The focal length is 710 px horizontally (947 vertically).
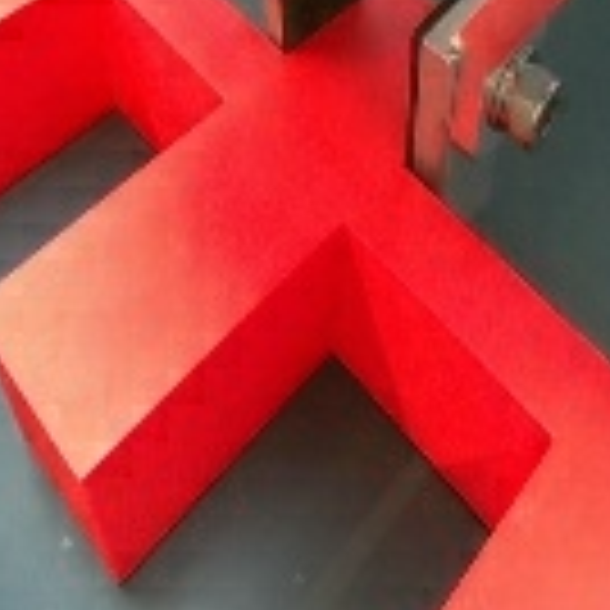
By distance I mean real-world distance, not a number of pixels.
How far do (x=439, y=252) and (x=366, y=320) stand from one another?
0.72 inches

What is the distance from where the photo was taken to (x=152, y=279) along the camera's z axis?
0.12m

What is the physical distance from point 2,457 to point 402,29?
0.10 m

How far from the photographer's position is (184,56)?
0.14 meters

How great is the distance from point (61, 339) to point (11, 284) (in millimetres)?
13

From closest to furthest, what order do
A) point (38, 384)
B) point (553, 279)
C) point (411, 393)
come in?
point (38, 384) → point (411, 393) → point (553, 279)

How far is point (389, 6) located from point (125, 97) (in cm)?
6.5

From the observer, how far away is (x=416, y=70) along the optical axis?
0.12 m

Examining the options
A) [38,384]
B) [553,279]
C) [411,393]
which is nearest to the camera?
[38,384]

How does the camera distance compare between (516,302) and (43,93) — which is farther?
(43,93)

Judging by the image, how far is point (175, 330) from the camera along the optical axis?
0.380ft

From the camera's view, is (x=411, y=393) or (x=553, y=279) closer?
(x=411, y=393)

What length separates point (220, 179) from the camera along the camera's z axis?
0.13 meters

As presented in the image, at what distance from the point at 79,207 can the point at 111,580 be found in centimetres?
6.7

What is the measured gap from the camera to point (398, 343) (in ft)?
0.42

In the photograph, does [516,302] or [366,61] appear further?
[366,61]

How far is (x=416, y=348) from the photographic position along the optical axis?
12.5 cm

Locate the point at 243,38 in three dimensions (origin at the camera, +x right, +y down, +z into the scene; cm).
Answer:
(-1.3, -4.1, 14.7)

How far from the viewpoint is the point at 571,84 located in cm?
18.4

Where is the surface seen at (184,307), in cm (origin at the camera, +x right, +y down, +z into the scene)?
(-2.0, 0.0, 11.8)

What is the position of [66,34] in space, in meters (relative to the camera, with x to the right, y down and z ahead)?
(-0.053, -0.045, 0.160)

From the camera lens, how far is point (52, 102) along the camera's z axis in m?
0.17

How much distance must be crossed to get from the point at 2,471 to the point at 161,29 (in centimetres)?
7.2
